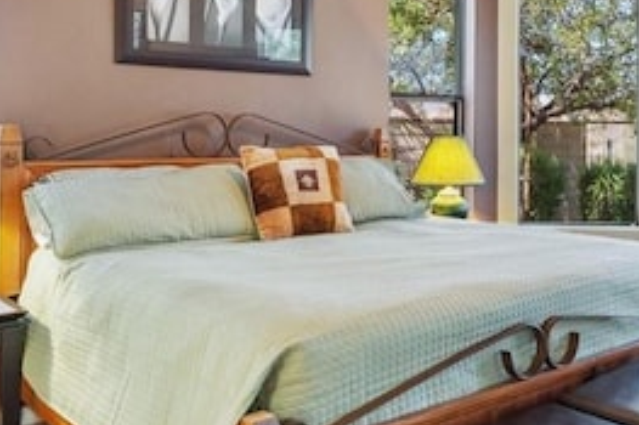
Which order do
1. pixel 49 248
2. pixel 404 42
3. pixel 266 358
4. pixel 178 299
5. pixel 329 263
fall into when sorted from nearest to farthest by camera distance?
1. pixel 266 358
2. pixel 178 299
3. pixel 329 263
4. pixel 49 248
5. pixel 404 42

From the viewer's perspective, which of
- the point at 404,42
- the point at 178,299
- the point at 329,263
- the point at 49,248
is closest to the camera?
the point at 178,299

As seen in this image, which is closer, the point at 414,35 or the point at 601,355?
the point at 601,355

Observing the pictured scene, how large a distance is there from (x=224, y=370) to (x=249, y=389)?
0.13 meters

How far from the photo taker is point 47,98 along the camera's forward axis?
3489 millimetres

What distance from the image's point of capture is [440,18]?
4681 mm

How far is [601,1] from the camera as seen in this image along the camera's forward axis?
184 inches

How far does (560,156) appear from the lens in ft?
15.9

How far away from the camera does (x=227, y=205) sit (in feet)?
10.8

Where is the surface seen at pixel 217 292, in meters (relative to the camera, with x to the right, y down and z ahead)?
(-0.25, 0.20, 2.17)

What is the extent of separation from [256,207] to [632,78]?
2.76m

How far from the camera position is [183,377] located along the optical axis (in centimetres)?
203

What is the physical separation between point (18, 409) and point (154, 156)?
122 cm

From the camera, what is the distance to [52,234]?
9.77 ft

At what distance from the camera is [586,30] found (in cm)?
472

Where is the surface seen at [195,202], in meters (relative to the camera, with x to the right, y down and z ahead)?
(-0.46, -0.05, 3.23)

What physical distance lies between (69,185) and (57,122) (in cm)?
52

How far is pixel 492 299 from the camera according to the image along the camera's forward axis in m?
2.08

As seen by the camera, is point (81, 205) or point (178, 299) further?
point (81, 205)

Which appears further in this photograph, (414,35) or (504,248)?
(414,35)

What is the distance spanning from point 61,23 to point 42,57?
166 millimetres

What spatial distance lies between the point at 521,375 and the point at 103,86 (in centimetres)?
234

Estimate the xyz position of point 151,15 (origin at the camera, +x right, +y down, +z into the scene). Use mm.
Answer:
(-733, -909, 3671)
